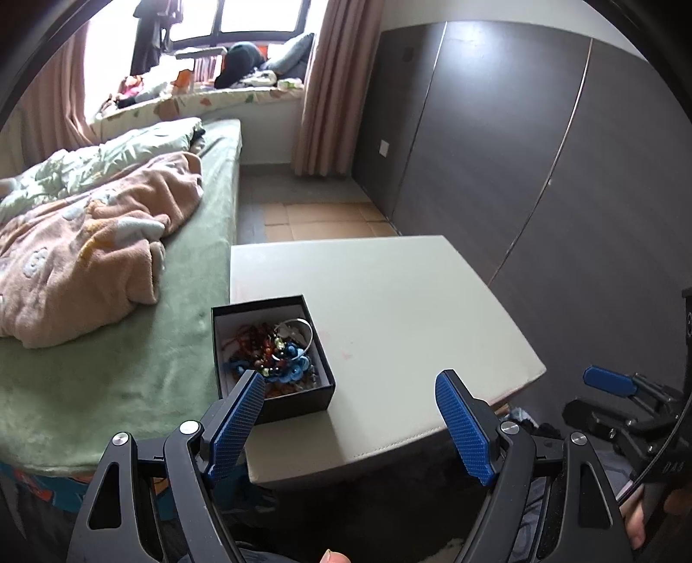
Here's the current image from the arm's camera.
Determine whether the point at <153, 298> is positioned at a distance of less than 40 centimetres from the camera.
A) No B) Yes
B
Farther one, the cream table @ <411, 303> or the black open box @ <302, 401>?
A) the cream table B) the black open box
A
Which is closer to the camera if you compare the point at <360, 216> and the point at <298, 303>?
A) the point at <360, 216> B) the point at <298, 303>
B
From where this photo was taken, how far away is the point at <467, 451>?
A) 2.3 centimetres B) 1.3 centimetres C) 4.1 centimetres D) 7.3 centimetres
D
How far is the black open box @ <302, 401> away from the cream table @ <411, 303>?
A) 23.5 centimetres B) 47.3 centimetres
A
